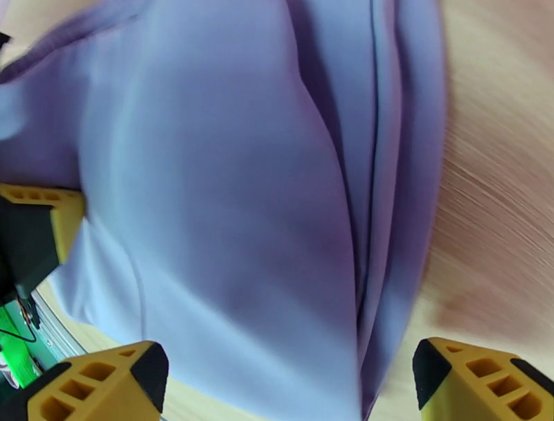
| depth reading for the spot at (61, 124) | 0.123 m |
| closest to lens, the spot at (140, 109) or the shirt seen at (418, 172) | the shirt seen at (418, 172) |
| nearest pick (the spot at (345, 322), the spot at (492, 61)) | the spot at (492, 61) |
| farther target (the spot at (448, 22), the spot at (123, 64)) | the spot at (123, 64) |
